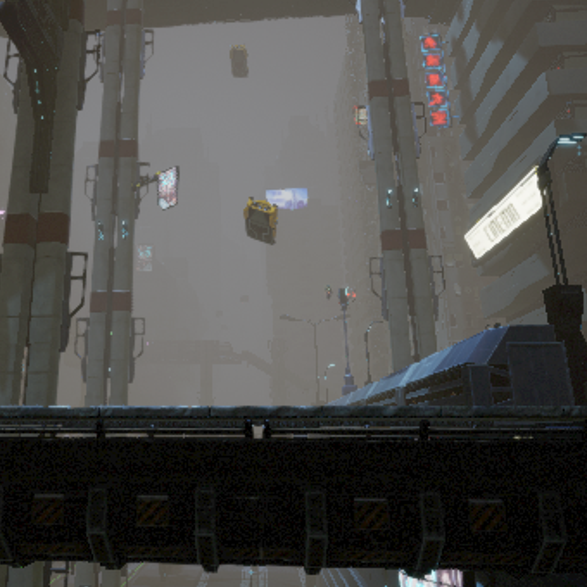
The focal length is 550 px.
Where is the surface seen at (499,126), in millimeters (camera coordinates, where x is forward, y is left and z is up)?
(39492, -13301, 11179)

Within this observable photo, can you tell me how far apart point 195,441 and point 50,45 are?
17.0 meters

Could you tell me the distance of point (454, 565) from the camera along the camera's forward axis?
24.6 ft

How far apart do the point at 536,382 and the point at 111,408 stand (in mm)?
9508

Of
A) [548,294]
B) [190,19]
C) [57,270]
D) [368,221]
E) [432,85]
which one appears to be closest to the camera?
[548,294]

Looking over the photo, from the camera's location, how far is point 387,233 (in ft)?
98.3

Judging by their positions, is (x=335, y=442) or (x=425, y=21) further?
(x=425, y=21)

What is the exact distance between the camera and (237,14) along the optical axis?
39450 millimetres

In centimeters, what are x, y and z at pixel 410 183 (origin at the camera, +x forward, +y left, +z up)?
(3082, -591, 589)

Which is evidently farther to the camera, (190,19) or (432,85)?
(432,85)

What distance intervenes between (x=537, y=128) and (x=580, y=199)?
22.6 ft

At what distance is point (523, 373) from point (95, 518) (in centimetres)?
936

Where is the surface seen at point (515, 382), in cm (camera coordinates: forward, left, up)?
(1246, -446, -183)

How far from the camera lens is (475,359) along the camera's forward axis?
1281 centimetres

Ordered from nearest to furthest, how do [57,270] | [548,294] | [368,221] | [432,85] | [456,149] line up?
[548,294] < [57,270] < [432,85] < [456,149] < [368,221]

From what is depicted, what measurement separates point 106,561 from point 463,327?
52.9 meters

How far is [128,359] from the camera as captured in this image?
2768 cm

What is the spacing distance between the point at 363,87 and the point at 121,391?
67517 millimetres

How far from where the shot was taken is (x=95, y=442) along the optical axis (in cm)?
662

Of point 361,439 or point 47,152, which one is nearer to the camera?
point 361,439

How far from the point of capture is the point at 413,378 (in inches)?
676

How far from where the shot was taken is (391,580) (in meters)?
19.1

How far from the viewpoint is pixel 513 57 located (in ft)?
116
